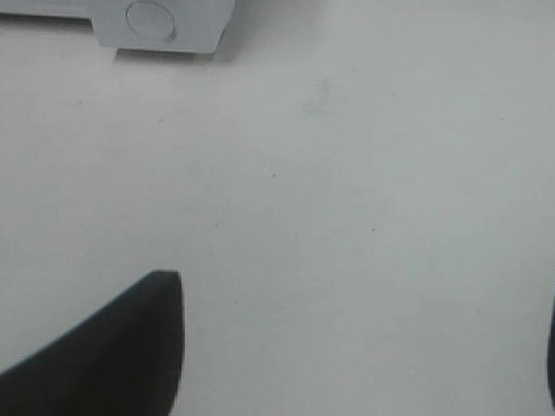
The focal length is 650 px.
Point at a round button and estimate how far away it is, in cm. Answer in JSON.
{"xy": [151, 20], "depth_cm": 49.9}
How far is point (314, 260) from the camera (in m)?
0.414
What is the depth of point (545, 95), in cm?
52.9
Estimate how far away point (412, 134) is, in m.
0.492
